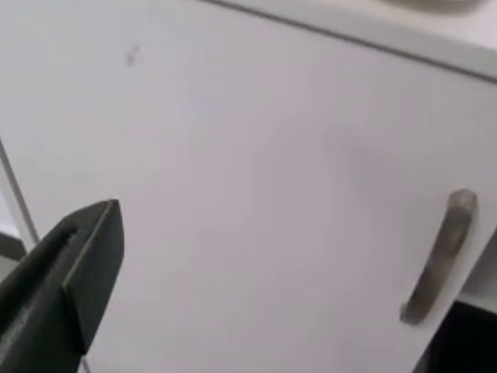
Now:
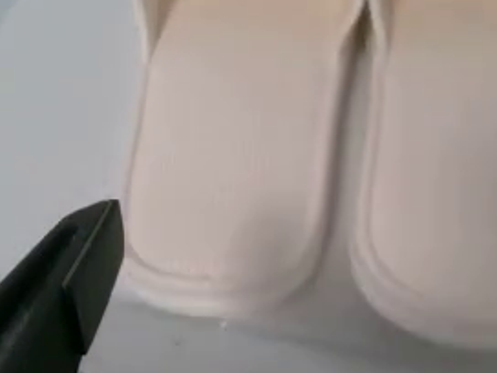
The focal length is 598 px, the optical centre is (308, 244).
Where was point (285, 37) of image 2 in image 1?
out of view
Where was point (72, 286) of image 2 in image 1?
on the gripper
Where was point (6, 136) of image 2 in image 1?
out of view
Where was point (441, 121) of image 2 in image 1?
out of view
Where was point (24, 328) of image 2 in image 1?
on the gripper
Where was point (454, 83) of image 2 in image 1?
out of view
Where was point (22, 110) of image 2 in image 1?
out of view
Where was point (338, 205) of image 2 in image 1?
out of view
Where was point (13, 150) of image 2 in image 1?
out of view
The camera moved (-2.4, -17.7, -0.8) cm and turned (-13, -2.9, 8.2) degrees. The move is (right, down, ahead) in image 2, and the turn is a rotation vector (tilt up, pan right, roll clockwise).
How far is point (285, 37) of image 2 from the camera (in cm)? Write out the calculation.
Match in image 1: out of view, so can't triangulate
Depth ≈ 23.7 cm
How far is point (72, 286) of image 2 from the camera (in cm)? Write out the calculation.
Match in image 1: it moves with the camera, so can't triangulate
Depth ≈ 10.1 cm
